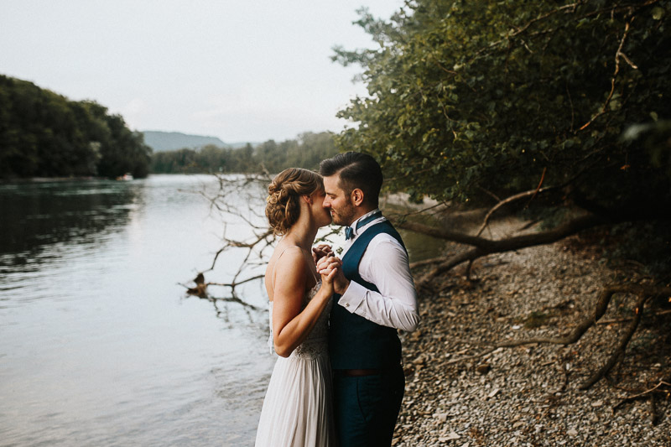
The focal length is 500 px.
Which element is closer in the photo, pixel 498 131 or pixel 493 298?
pixel 498 131

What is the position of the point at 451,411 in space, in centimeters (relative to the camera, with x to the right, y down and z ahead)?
(140, 226, 607)

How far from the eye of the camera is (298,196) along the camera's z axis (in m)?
2.86

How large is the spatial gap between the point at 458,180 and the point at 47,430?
266 inches

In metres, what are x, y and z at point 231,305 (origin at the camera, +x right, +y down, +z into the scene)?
(-2.78, 2.19, 13.45)

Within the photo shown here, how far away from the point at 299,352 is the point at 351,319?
39cm

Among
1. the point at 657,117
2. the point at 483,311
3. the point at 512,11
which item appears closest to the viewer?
the point at 657,117

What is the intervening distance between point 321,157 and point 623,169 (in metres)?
5.49

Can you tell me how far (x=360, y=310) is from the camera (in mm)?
2393

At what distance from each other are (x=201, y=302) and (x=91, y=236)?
16.1 meters

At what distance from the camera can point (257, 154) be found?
1208 centimetres

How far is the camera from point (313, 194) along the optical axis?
286 centimetres

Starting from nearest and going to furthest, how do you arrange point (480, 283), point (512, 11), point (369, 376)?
point (369, 376)
point (512, 11)
point (480, 283)

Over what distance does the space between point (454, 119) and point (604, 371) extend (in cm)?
343

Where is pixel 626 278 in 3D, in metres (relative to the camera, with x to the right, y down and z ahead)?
(4.97, 0.93, 8.62)

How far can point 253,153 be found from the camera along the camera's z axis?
39.3ft

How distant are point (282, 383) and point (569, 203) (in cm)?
953

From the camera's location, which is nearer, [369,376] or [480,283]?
[369,376]

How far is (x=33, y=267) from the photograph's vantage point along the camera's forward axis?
18797 millimetres

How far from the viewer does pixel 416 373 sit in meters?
7.52

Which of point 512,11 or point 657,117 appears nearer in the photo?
point 657,117

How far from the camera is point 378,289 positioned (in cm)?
251

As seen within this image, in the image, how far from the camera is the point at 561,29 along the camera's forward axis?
20.3 feet
